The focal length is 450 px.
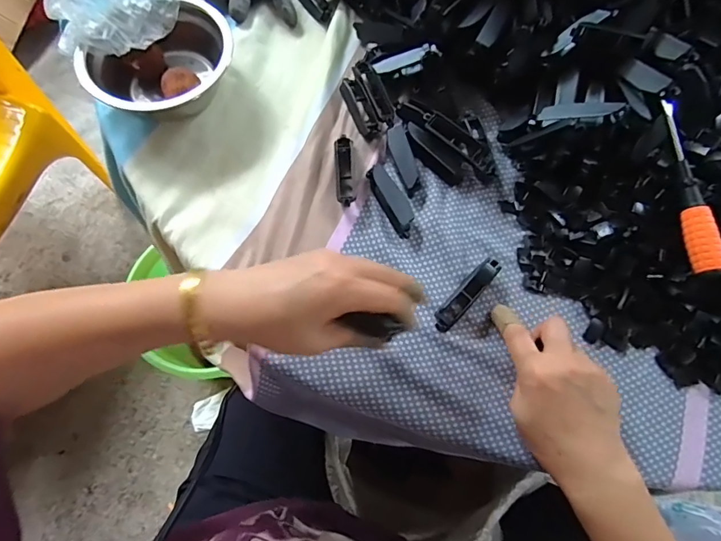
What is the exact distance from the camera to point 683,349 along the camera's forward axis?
0.366 m

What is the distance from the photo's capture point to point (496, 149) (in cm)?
44.1

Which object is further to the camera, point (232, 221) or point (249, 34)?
point (249, 34)

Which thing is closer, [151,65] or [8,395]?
[8,395]

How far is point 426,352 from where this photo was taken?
0.366 metres

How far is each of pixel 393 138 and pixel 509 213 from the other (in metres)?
0.128

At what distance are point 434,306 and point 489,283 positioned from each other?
5.4 cm

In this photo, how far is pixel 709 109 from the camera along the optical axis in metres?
0.384

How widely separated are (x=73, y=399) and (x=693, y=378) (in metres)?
1.260

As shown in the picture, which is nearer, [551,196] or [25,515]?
[551,196]

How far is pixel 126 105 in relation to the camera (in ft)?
1.329

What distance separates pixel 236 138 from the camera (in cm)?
44.0

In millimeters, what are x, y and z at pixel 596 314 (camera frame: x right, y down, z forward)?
(200, 37, 381)

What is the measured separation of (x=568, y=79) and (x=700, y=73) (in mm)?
101

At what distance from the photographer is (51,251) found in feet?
4.190

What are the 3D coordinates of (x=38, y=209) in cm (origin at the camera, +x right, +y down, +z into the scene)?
(-96.7, -18.1, 136.0)

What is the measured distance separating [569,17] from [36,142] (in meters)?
1.007

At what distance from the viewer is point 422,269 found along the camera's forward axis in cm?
39.4

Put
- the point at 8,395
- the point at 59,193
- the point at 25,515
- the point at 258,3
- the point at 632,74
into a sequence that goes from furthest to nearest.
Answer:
the point at 59,193 → the point at 25,515 → the point at 258,3 → the point at 632,74 → the point at 8,395

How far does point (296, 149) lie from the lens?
42.6 centimetres

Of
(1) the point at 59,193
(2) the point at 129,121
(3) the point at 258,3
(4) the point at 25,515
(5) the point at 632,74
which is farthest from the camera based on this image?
(1) the point at 59,193

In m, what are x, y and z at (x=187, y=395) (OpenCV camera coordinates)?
(-0.430, 0.311, 1.117)

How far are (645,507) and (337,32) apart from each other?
19.51 inches
